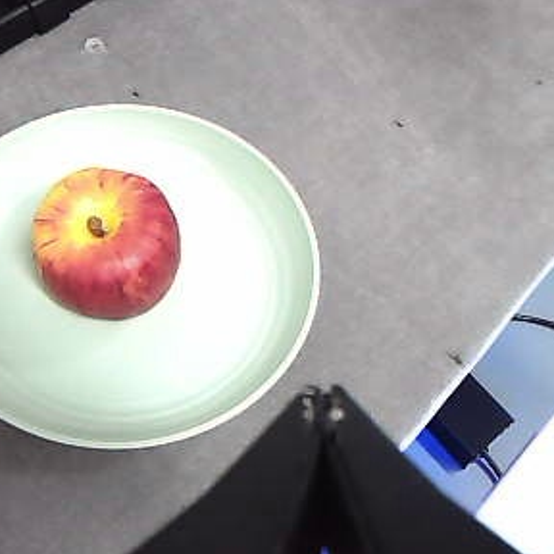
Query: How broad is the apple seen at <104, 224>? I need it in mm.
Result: 67 millimeters
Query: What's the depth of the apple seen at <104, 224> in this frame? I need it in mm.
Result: 407 millimeters
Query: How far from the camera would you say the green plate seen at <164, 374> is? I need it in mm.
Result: 438 millimeters
